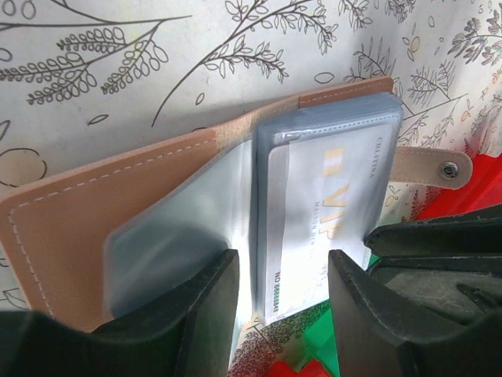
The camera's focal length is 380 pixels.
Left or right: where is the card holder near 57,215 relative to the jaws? left
